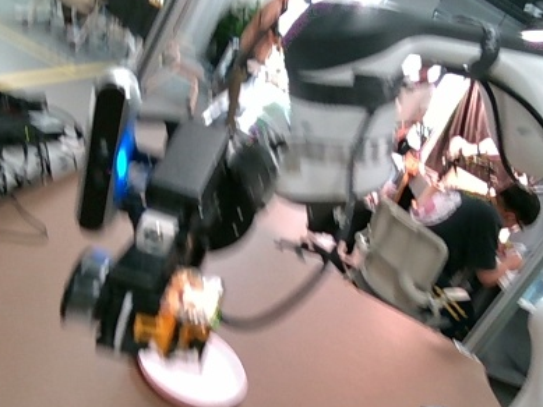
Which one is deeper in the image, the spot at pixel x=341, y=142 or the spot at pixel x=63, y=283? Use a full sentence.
Of the spot at pixel x=63, y=283 and the spot at pixel x=341, y=142, the more distant from the viewpoint is the spot at pixel x=63, y=283.
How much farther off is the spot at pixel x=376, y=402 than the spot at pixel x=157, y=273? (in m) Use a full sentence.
The depth gap between the spot at pixel x=157, y=273 and the farther spot at pixel x=376, y=402 is 0.58 metres.
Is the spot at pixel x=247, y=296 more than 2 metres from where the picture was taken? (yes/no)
no
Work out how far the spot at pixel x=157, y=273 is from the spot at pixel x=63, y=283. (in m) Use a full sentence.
A straight line from the spot at pixel x=157, y=273 to the spot at pixel x=63, y=283 would be 0.54 metres long.
